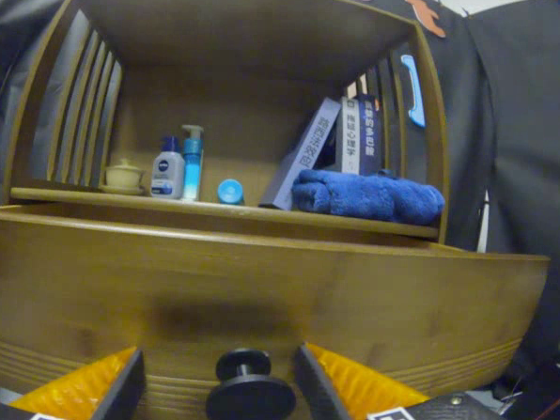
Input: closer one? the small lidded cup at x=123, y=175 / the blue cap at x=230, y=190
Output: the blue cap
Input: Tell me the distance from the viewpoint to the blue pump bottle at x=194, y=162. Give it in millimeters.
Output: 571mm
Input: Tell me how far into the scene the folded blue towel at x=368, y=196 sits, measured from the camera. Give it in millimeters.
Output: 338mm
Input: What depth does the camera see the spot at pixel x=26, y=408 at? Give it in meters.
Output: 0.054m
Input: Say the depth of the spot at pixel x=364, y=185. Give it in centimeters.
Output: 34.0cm
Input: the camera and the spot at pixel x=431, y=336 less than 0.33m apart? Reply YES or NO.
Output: YES
